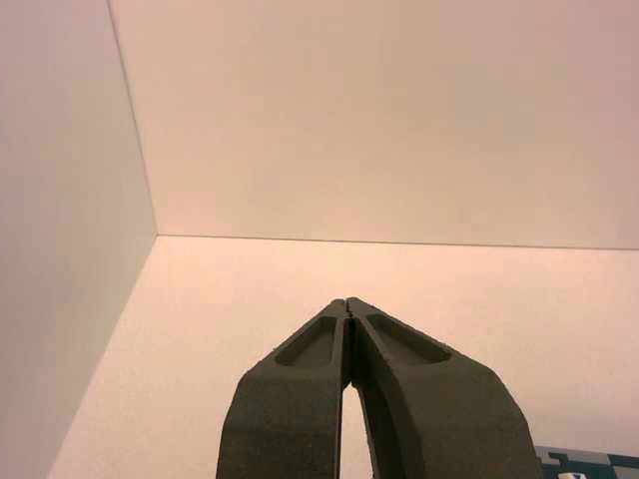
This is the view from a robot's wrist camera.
Tell me the distance from the viewpoint to point (154,353). (in centimeters) No need to be exact. Just the number.
=> 54
What's the range from the camera to point (275,194) (centimeters)? No need to be exact. Just the number.
=> 66
Checking: how far is point (75,388) from point (275,194) (centimeters)? No need to be exact. Just the number.
=> 36
From the camera, how far is point (250,174) (centimeters)? No need to be exact. Just the number.
=> 64
